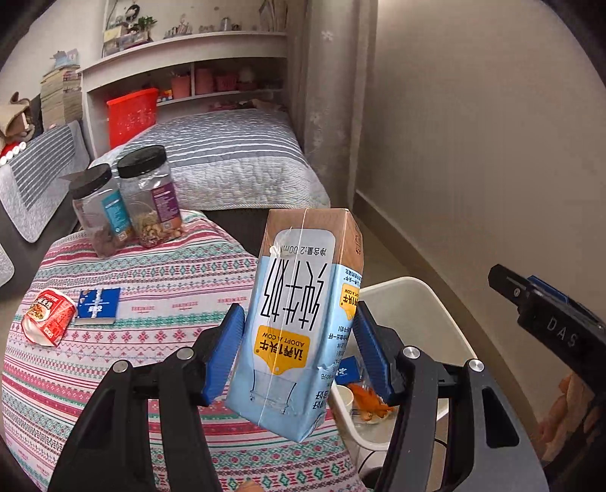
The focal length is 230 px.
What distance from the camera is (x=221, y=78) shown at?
0.917 metres

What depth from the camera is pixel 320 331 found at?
9.6 centimetres

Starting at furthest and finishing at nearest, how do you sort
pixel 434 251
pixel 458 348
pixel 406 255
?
pixel 406 255, pixel 434 251, pixel 458 348

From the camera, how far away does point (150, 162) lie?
29.2cm

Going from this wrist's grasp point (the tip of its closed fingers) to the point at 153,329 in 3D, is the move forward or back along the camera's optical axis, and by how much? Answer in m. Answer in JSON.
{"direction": "forward", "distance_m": 0.133}

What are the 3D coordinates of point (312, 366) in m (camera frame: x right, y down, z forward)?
(0.006, 0.050, 0.092)

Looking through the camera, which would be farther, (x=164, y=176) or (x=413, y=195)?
(x=413, y=195)

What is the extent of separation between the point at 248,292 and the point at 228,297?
0.030 m

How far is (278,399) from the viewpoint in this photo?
9.1cm

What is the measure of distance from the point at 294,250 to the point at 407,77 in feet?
2.461

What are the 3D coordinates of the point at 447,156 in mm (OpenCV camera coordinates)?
(405, -255, 505)

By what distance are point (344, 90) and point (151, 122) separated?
29.20 inches

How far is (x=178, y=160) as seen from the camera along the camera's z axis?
0.414 m

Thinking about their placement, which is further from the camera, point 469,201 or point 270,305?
point 469,201

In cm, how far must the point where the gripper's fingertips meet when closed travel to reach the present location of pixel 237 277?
23.2

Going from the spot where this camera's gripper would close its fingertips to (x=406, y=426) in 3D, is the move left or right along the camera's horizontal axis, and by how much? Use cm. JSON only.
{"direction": "right", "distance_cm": 2.9}

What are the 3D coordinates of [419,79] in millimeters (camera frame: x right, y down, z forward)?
(356, -505, 480)

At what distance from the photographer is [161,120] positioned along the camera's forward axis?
0.975 metres

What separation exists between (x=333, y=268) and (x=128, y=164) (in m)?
0.360

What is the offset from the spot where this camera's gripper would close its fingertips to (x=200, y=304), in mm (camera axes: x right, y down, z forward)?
(-137, 42, 172)

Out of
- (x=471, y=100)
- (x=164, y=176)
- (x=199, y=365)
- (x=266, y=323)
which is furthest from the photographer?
(x=471, y=100)

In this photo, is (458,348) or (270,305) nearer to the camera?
(270,305)

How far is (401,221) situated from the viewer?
742mm

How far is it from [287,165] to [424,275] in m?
0.543

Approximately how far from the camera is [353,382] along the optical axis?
39.8 cm

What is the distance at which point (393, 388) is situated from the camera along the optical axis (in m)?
0.063
